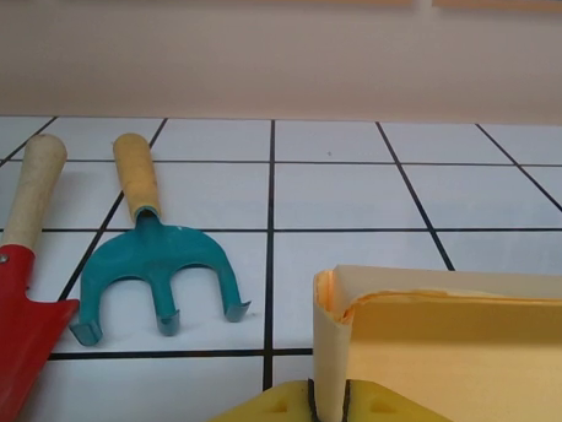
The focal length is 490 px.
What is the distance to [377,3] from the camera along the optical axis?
0.454 m

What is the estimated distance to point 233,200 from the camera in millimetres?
329

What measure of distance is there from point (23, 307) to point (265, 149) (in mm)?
229

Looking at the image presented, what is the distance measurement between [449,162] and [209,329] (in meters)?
0.253

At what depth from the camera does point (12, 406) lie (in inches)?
6.67

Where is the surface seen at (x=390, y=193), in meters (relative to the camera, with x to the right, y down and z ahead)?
(0.078, -0.013, 0.339)

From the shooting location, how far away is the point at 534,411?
0.357 feet

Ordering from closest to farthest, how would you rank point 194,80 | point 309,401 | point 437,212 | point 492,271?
1. point 309,401
2. point 492,271
3. point 437,212
4. point 194,80

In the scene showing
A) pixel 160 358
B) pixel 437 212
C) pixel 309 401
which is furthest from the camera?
pixel 437 212

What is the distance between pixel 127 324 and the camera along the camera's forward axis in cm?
22.4

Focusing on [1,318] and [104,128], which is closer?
[1,318]

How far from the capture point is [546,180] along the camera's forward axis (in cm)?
35.9

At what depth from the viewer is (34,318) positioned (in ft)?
0.719

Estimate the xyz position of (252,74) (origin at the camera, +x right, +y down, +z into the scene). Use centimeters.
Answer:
(-2.7, -13.3, 48.4)

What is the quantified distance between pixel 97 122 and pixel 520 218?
1.201 ft

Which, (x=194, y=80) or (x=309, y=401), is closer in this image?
(x=309, y=401)

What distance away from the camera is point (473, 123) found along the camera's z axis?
0.501 m

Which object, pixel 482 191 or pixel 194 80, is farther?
pixel 194 80

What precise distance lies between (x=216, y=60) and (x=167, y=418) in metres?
0.372

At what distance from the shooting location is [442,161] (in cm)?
38.7

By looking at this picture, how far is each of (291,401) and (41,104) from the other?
1.636ft

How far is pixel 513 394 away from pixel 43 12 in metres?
0.497

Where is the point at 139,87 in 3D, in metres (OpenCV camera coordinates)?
(-0.137, -0.120, 0.491)
